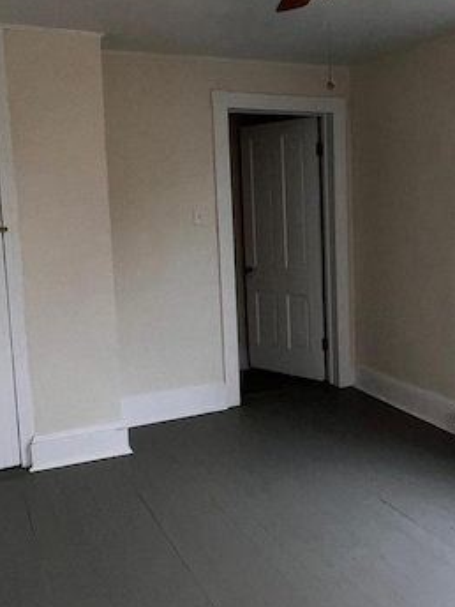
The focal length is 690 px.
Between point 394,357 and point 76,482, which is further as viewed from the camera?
point 394,357

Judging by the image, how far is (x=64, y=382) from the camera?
3914mm

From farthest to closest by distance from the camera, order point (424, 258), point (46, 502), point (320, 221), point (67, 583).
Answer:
point (320, 221)
point (424, 258)
point (46, 502)
point (67, 583)

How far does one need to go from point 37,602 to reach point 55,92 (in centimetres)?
247

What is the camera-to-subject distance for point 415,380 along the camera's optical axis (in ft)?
14.7

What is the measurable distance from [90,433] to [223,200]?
5.58ft

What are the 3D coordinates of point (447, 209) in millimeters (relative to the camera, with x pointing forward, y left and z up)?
(3996, -1326, 569)

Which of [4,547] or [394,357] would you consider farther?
[394,357]

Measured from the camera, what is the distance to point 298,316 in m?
5.37

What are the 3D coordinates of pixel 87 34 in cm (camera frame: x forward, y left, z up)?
(373, 74, 145)

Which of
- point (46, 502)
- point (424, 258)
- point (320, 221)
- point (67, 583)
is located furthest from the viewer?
point (320, 221)

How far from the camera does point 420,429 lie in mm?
4178

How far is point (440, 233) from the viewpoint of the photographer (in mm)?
4089

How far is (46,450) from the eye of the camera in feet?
12.6

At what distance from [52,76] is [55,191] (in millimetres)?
601

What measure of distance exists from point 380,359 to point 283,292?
103 cm

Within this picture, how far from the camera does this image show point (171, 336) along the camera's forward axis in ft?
15.0

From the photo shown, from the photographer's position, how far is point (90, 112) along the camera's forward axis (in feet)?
12.4

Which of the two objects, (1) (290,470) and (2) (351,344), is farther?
(2) (351,344)

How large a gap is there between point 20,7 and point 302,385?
10.5 feet

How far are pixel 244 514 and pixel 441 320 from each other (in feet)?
5.92

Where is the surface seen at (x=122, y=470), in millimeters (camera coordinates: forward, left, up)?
(3794, 543, -886)

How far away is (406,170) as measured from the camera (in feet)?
14.2
